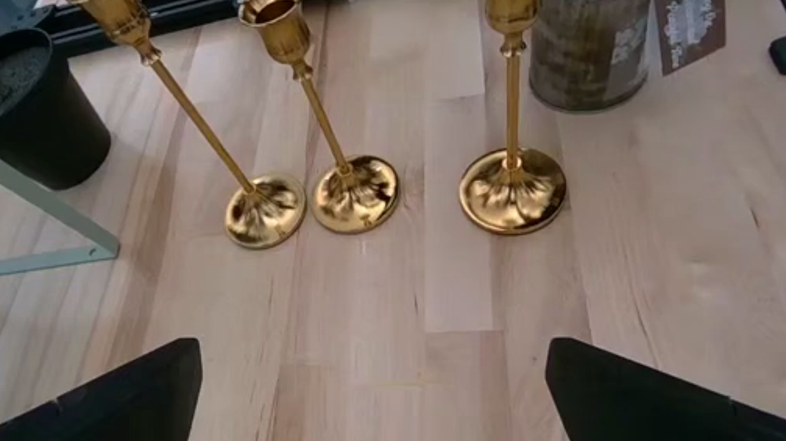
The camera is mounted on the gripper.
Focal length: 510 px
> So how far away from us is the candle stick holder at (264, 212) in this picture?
Somewhere near 37.4cm.
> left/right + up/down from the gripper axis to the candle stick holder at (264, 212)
The sideways and vertical offset from the gripper's axis to the candle stick holder at (264, 212) is 6.2cm to the left and 2.7cm down.
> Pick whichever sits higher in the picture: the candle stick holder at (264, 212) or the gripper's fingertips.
The candle stick holder at (264, 212) is higher in the picture.
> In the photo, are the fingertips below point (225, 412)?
No.
